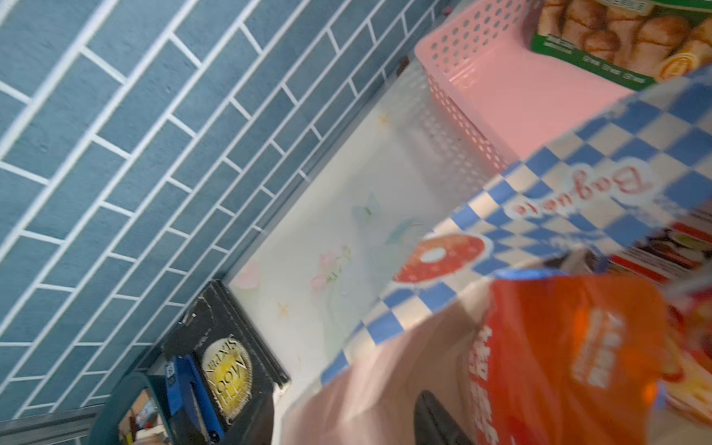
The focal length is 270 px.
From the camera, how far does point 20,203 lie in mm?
254

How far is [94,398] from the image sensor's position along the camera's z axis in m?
0.448

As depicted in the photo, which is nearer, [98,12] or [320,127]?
[98,12]

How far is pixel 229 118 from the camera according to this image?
0.345 metres

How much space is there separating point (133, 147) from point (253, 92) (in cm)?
14.7

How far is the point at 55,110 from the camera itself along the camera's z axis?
0.779 ft

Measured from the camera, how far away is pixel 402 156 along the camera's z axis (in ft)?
1.406

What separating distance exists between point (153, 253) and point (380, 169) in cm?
35.4

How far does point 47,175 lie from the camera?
0.257m

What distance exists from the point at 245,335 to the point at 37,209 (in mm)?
272

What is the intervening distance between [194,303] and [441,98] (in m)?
0.495

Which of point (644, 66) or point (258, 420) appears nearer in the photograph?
point (258, 420)

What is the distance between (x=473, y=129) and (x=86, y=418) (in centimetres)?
75.8

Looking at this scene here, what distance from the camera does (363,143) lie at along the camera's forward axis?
0.463m

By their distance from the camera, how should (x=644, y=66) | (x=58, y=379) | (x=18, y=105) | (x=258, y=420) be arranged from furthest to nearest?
(x=58, y=379)
(x=644, y=66)
(x=18, y=105)
(x=258, y=420)

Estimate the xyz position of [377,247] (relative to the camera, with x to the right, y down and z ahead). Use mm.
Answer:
(29, 35, 393)

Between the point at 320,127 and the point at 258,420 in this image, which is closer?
the point at 258,420

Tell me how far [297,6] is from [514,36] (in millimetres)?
301

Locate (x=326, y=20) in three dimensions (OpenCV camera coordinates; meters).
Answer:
(-0.039, -0.242, 0.369)

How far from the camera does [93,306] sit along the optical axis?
1.187 feet

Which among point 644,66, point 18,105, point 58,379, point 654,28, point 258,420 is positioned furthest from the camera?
point 58,379

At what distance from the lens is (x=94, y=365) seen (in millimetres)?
413

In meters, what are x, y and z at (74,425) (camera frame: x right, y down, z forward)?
(-0.483, 0.325, 0.423)
